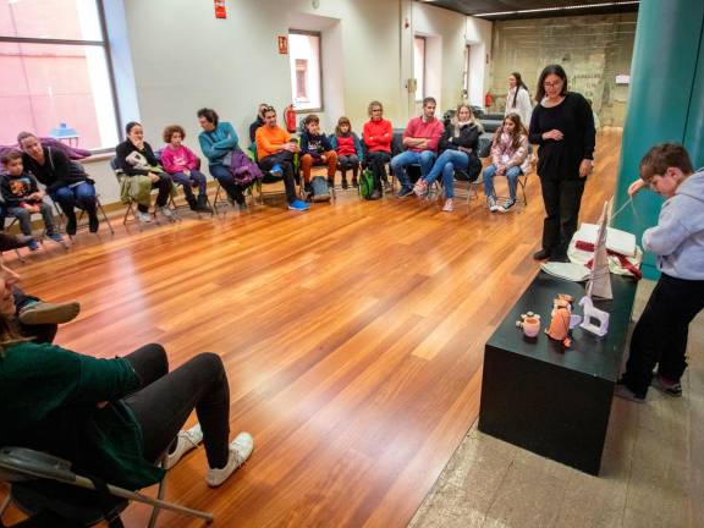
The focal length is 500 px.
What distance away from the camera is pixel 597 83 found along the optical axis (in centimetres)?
1567

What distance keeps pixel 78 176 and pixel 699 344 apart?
18.6 feet

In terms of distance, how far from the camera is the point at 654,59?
3.39 m

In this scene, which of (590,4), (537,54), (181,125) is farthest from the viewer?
(537,54)

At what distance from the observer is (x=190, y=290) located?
3.98 metres

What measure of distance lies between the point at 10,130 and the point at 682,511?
6734 millimetres

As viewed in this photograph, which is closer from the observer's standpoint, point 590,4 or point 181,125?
point 181,125

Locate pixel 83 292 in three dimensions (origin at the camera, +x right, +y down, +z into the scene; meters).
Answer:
(-2.10, 0.23, 3.99)

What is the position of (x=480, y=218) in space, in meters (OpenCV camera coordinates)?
(1.49, -0.53, 5.70)

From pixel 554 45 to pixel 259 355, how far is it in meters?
16.3

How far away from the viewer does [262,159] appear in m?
6.42

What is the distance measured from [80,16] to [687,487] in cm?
733

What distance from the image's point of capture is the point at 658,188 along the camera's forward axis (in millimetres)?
2144

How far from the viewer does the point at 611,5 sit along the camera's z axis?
43.4 ft

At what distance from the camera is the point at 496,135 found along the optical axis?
6.03 meters

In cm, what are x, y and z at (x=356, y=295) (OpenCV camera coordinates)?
(3, 24, 376)

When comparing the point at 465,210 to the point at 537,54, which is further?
the point at 537,54

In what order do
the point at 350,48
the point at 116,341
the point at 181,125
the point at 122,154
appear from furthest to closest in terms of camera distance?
1. the point at 350,48
2. the point at 181,125
3. the point at 122,154
4. the point at 116,341

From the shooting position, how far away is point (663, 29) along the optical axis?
3.31 m

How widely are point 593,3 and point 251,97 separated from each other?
10019mm

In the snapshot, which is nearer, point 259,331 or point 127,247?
point 259,331

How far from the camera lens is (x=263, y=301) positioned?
3.73m

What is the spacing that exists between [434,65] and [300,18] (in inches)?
221
